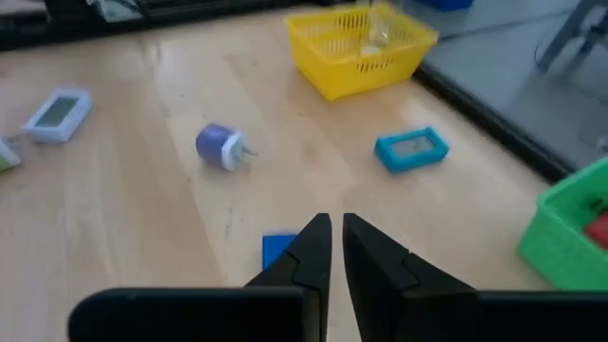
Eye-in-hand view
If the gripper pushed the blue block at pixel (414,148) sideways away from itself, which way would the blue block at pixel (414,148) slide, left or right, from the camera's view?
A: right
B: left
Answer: A: right
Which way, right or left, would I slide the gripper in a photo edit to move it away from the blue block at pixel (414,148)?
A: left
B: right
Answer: A: left
